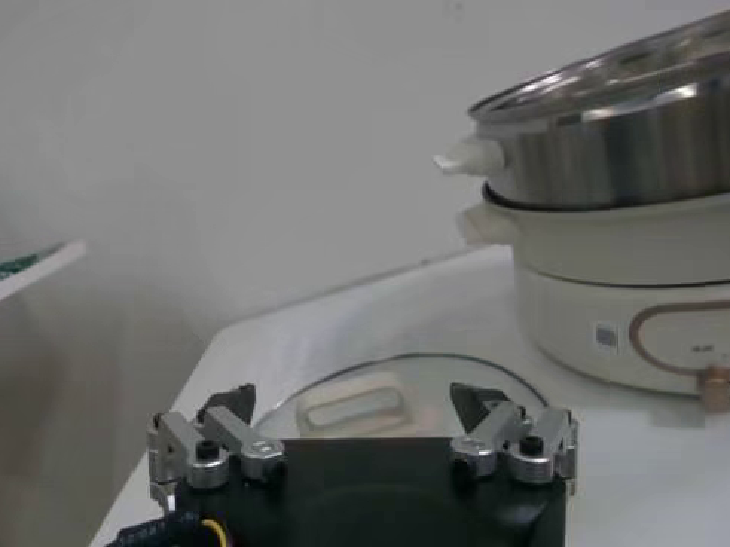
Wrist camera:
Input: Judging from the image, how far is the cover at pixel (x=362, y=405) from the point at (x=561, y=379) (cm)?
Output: 16.4
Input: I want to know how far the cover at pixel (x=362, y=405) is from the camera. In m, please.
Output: 0.386
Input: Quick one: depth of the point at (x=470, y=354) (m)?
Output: 0.483
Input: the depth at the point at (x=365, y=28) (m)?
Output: 0.650
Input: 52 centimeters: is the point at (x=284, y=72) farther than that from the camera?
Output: Yes
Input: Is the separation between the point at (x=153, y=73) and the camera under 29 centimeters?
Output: No
